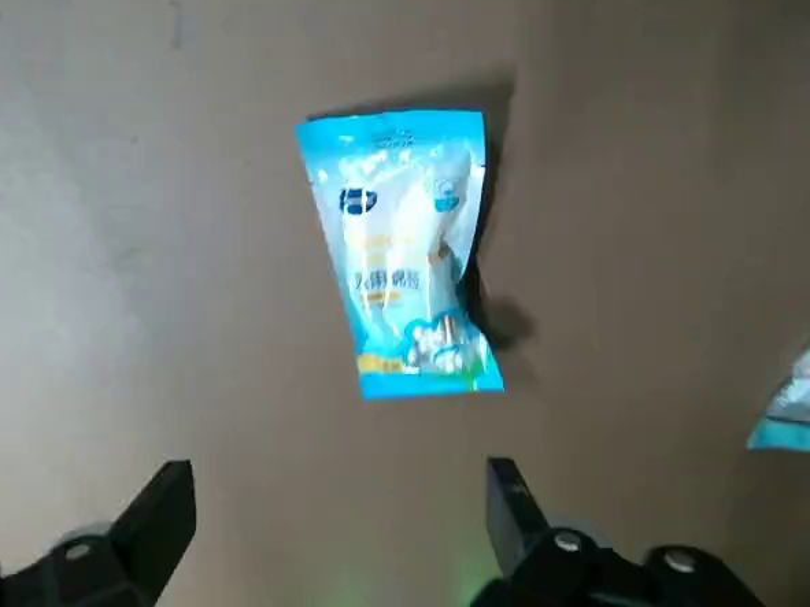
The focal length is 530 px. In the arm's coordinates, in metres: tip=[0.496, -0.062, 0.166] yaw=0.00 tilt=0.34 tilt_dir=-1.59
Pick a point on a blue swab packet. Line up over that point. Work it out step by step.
Blue swab packet: pixel (406, 259)
Going straight down, the gripper lands at: (360, 256)
Gap right in the image ≈ 0.025 m
Gap up in the image ≈ 0.000 m
Image right, in the arm's axes = (cos(yaw), sin(yaw)) = (cos(0.00), sin(0.00)) = (1.000, 0.000)
Image up, in the arm's axes = (-sin(yaw), cos(yaw)) = (0.000, 1.000)
Move = gap right * image right + gap up * image up = 0.025 * (1.000, 0.000) + 0.000 * (0.000, 1.000) = (0.025, 0.000) m
New position = tip + move = (0.496, -0.062) + (0.025, 0.000) = (0.521, -0.062) m
Distance to move = sqrt(0.025^2 + 0.000^2) = 0.025 m
Lined up before the move (within 0.02 m)? 0.025 >= 0.02, so no
